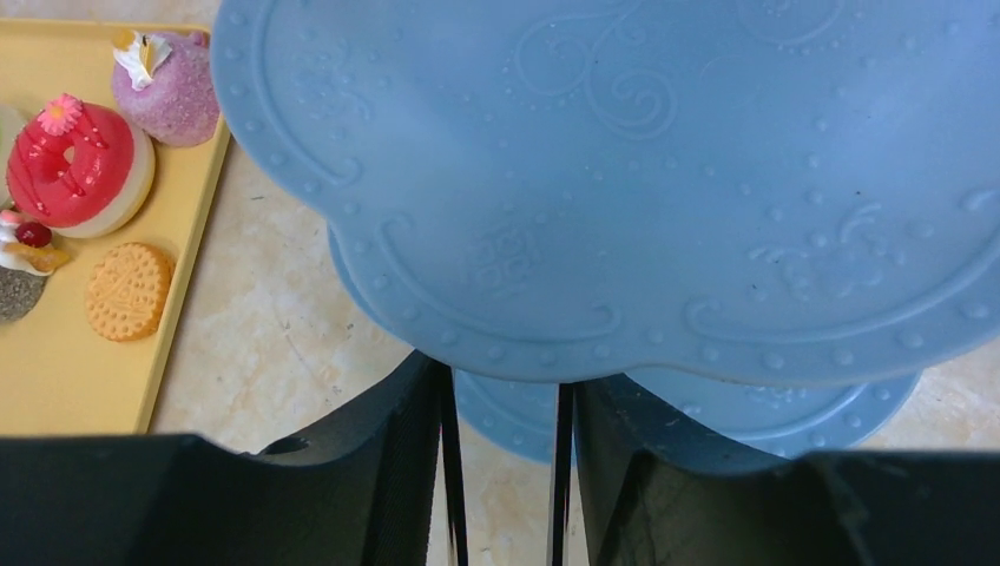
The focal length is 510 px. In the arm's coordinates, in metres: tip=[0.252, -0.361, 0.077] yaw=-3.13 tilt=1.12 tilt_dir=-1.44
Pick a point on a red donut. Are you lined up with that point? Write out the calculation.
Red donut: pixel (81, 162)
Spot straight below the gripper: (508, 349)
Gap right in the picture ≈ -0.212 m
Gap up in the picture ≈ 0.094 m
Picture right, in the arm's axes = (cos(yaw), sin(yaw)) = (cos(-3.13), sin(-3.13)) = (-1.000, -0.012)
Picture up, in the arm's axes = (-sin(yaw), cos(yaw)) = (0.012, -1.000)
Move = gap right × picture right + gap up × picture up = -0.212 × (-1.000, -0.012) + 0.094 × (0.012, -1.000) = (0.213, -0.091) m
Target = tip + move = (0.252, -0.361) + (0.213, -0.091) = (0.465, -0.452) m
Distance to move = √(0.213² + (-0.091)²) = 0.232 m
Lined up (within 0.02 m)? 0.232 ≥ 0.02, so no
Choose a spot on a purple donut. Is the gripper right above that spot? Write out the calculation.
Purple donut: pixel (171, 109)
Spot straight below the gripper: (508, 349)
Gap right in the picture ≈ -0.173 m
Gap up in the picture ≈ 0.122 m
Picture right, in the arm's axes = (cos(yaw), sin(yaw)) = (cos(-3.13), sin(-3.13)) = (-1.000, -0.012)
Picture up, in the arm's axes = (-sin(yaw), cos(yaw)) = (0.012, -1.000)
Move = gap right × picture right + gap up × picture up = -0.173 × (-1.000, -0.012) + 0.122 × (0.012, -1.000) = (0.174, -0.120) m
Target = tip + move = (0.252, -0.361) + (0.174, -0.120) = (0.426, -0.481) m
Distance to move = √(0.174² + (-0.120)²) = 0.211 m
Lined up (within 0.02 m)? 0.211 ≥ 0.02, so no
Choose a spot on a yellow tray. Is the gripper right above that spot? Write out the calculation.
Yellow tray: pixel (78, 380)
Spot straight below the gripper: (508, 349)
Gap right in the picture ≈ -0.235 m
Gap up in the picture ≈ -0.004 m
Picture right, in the arm's axes = (cos(yaw), sin(yaw)) = (cos(-3.13), sin(-3.13)) = (-1.000, -0.012)
Picture up, in the arm's axes = (-sin(yaw), cos(yaw)) = (0.012, -1.000)
Move = gap right × picture right + gap up × picture up = -0.235 × (-1.000, -0.012) + (-0.004) × (0.012, -1.000) = (0.235, 0.007) m
Target = tip + move = (0.252, -0.361) + (0.235, 0.007) = (0.487, -0.354) m
Distance to move = √(0.235² + 0.007²) = 0.235 m
Lined up (within 0.02 m)? 0.235 ≥ 0.02, so no
